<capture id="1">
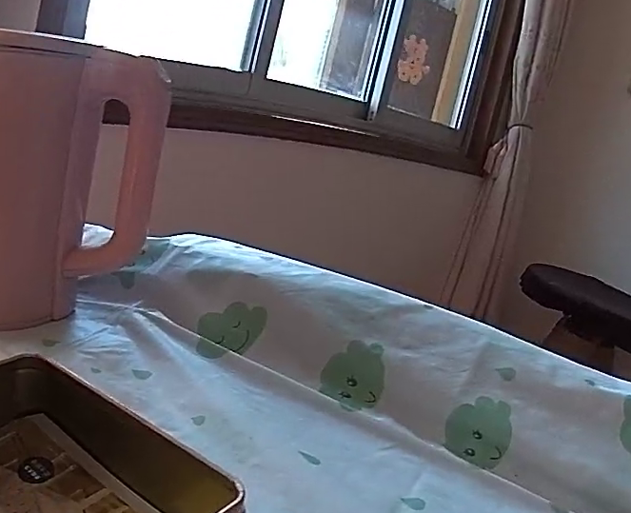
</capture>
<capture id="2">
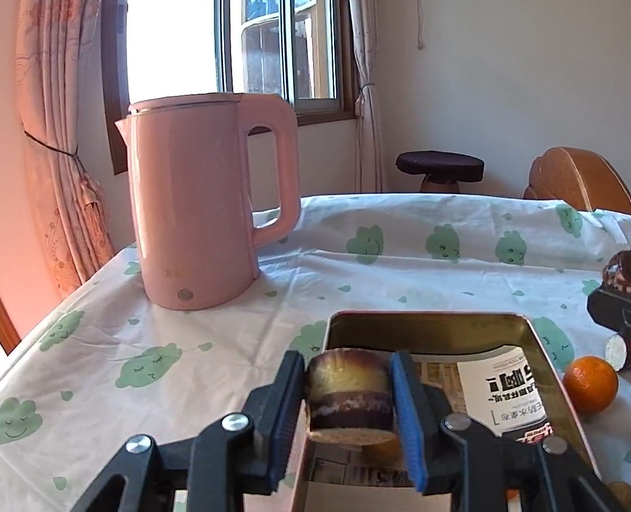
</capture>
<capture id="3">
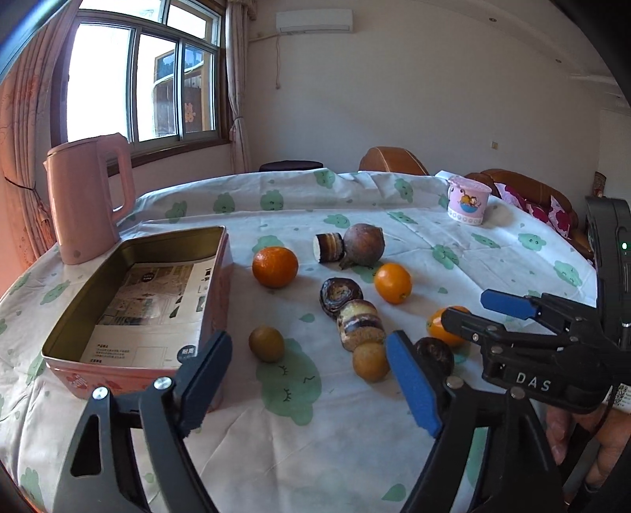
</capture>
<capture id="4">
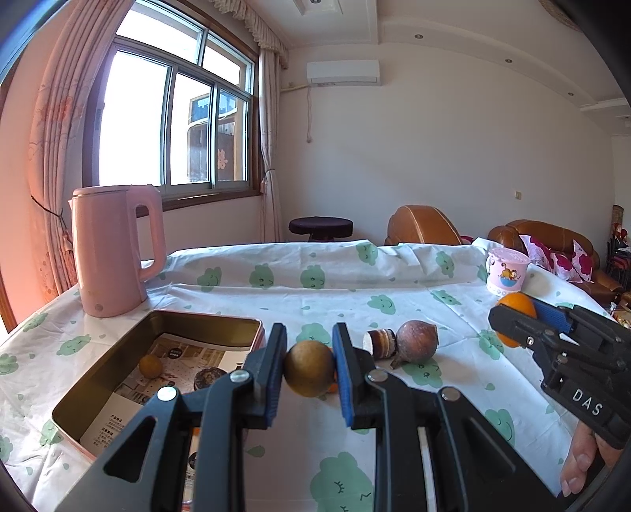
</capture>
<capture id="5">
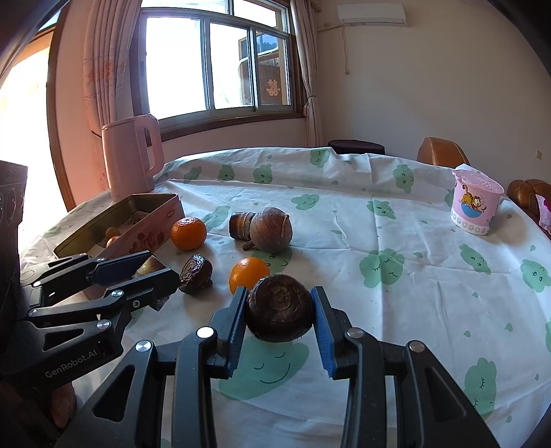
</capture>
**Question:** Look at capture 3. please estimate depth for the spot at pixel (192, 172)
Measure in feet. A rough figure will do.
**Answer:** 5

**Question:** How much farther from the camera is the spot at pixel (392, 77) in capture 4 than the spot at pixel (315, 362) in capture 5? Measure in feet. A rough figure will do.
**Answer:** 6

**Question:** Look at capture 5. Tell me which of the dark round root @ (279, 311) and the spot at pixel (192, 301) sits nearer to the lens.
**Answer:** dark round root @ (279, 311)

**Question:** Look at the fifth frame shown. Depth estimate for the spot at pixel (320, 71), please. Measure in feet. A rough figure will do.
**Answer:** 6

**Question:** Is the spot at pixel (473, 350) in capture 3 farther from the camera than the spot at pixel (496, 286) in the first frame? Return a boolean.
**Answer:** false

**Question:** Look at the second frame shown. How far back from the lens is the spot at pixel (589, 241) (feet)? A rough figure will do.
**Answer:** 1

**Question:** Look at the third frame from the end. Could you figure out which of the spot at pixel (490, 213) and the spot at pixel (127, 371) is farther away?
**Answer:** spot at pixel (490, 213)

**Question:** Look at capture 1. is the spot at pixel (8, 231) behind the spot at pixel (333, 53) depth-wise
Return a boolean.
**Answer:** false

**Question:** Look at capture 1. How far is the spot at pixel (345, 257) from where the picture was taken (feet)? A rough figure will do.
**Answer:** 6

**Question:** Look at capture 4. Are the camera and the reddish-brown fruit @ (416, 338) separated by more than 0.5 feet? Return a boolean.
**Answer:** true

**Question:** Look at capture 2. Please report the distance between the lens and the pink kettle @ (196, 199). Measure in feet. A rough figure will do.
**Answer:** 1

